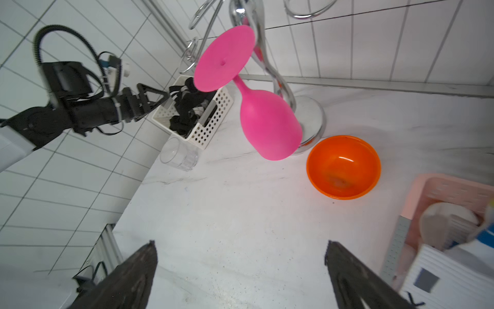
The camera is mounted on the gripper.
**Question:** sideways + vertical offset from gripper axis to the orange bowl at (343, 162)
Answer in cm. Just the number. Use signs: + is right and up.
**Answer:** 20.0, -7.5

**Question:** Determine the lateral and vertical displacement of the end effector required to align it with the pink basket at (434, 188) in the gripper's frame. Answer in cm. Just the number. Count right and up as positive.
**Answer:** 26.0, -5.3

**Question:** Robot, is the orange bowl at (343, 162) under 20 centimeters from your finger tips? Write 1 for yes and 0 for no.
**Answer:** 0

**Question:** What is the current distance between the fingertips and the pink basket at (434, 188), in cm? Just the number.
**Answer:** 29.5

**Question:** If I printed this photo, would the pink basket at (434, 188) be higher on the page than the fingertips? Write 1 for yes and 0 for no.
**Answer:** 1

